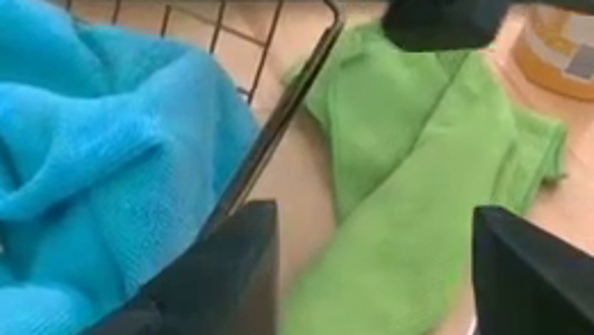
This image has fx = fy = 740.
The point at (69, 58) is at a depth of 31.9 cm.
Going straight from the point at (51, 292) to the point at (454, 42) covers 17.3 cm.
The image puts the point at (349, 112) at a depth of 42.2 cm.
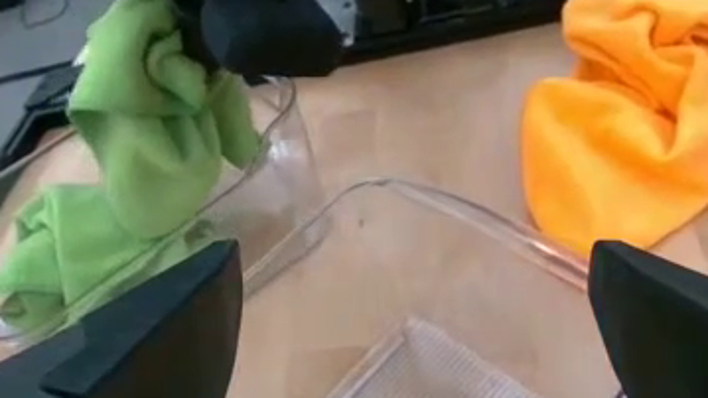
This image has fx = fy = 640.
The point at (12, 64) is at a depth of 300.3 cm.
Going straight from the point at (409, 280) to the point at (48, 0) covers 371.6 cm.
The image puts the point at (409, 280) at a depth of 39.4 cm.
